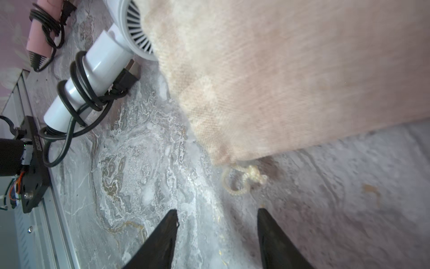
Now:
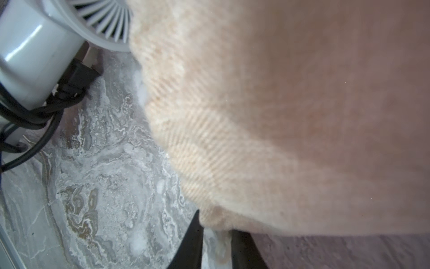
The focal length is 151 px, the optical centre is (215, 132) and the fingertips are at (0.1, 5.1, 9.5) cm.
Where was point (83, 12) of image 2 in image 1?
[134, 36]
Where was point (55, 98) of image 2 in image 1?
[110, 93]
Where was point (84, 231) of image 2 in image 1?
[112, 189]
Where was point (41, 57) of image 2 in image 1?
[108, 65]
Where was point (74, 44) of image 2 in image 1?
[126, 58]
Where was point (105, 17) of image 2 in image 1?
[144, 40]
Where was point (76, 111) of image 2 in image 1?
[120, 104]
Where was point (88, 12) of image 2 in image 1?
[136, 37]
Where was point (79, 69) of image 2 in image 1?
[126, 74]
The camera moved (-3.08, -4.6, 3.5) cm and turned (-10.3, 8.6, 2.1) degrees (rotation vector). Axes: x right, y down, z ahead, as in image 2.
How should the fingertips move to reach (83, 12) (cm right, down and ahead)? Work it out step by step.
Same point in image 1: (134, 36)
Lens distortion: small, but non-square pixels can throw off triangulation
Depth by eye ~ 7.6 cm
Right of the camera ~ -6.6 cm
Down from the camera ~ -5.6 cm
From the fingertips = (right, down, depth) - fingertips = (-6.6, -5.6, 7.6) - (0.1, 5.1, 9.5) = (-6.7, -10.7, -1.9) cm
If I closed now, would that point be between the fingertips? no
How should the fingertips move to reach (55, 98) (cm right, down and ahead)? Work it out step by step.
Same point in image 1: (110, 93)
Lens distortion: small, but non-square pixels can throw off triangulation
Depth by eye ~ 12.0 cm
Right of the camera ~ -12.7 cm
Down from the camera ~ -2.5 cm
From the fingertips = (right, down, depth) - fingertips = (-12.7, -2.5, 12.0) - (0.1, 5.1, 9.5) = (-12.8, -7.6, 2.5) cm
If I closed now, would that point be between the fingertips? no
